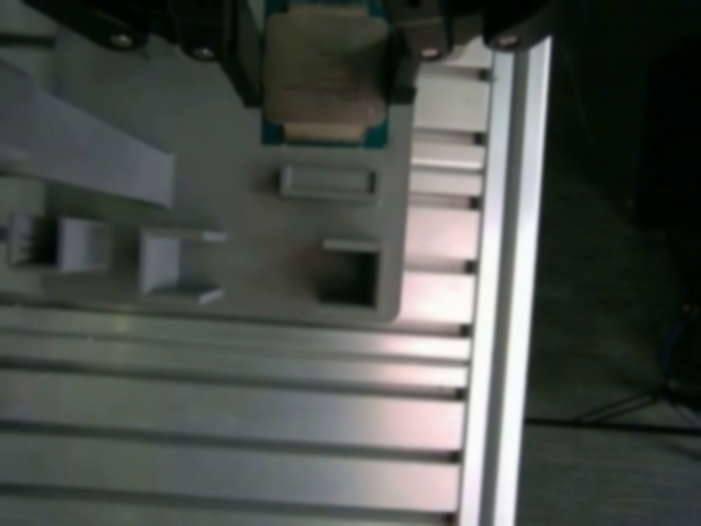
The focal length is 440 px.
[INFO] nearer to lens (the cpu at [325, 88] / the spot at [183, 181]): the cpu at [325, 88]
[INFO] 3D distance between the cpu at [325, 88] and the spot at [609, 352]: 1230 millimeters
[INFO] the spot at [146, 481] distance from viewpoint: 269 millimeters
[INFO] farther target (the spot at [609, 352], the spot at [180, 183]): the spot at [609, 352]
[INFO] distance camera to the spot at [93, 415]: 268 millimeters
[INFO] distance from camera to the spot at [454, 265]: 275 millimeters
